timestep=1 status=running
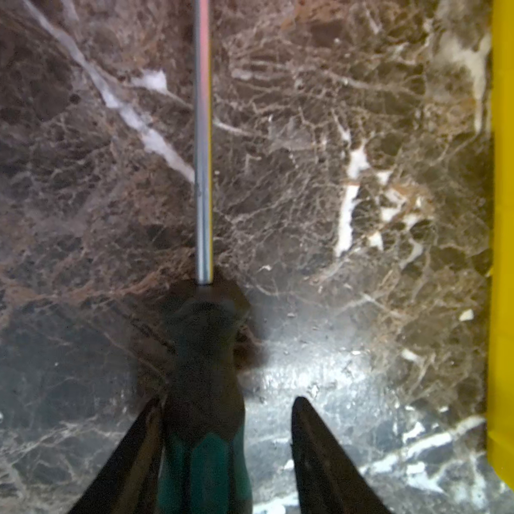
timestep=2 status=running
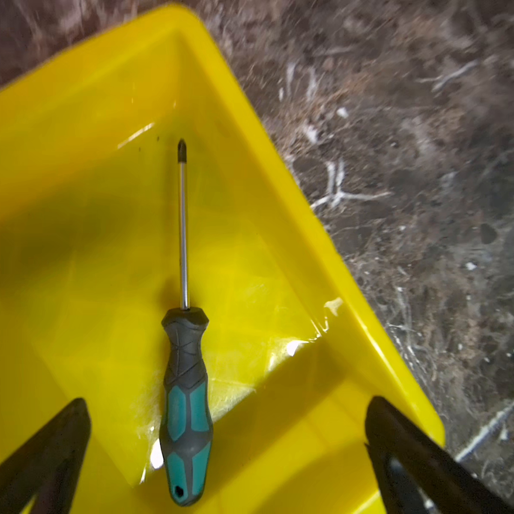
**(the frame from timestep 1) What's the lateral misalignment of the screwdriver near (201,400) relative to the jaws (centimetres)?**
0.9 left

